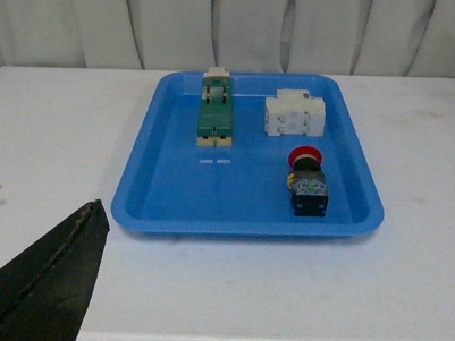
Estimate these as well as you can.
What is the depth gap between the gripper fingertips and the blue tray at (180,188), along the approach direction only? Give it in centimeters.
31.8 centimeters
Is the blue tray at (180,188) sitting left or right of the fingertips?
left
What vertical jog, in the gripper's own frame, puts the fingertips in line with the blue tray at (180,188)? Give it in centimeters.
down: 25.9 centimeters
